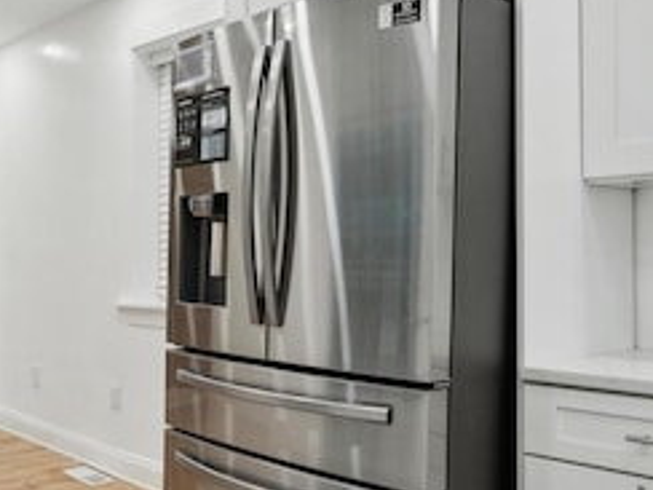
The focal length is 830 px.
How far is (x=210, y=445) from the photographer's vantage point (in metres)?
2.33

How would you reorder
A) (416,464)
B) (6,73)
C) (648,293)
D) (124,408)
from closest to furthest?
(416,464), (648,293), (124,408), (6,73)

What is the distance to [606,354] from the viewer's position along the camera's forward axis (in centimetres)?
235

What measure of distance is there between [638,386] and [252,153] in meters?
1.05

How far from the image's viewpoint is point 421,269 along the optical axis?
1.90 metres

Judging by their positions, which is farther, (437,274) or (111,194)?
(111,194)

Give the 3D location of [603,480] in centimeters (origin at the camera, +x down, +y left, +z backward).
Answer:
(52, -59, -194)

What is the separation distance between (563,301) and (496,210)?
0.33 metres

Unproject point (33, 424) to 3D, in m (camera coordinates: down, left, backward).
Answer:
(1.12, 1.82, -4.89)

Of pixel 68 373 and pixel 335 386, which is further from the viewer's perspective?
pixel 68 373

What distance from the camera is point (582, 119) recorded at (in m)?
2.34

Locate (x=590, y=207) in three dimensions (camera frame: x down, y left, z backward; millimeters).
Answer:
(-94, -667, -2351)

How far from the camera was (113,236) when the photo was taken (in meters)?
4.33

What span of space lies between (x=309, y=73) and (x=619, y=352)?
44.5 inches

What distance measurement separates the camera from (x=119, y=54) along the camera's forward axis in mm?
4336

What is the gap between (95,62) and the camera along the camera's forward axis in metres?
4.51

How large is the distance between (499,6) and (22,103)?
3.83 meters

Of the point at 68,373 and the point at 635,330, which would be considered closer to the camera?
the point at 635,330

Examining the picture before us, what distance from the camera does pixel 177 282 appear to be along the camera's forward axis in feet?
8.09

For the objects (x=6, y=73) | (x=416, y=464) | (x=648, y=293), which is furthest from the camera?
(x=6, y=73)

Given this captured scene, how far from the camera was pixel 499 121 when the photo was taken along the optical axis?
6.87 ft

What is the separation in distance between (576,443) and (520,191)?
0.59 meters

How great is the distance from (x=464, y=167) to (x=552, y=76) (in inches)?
17.1
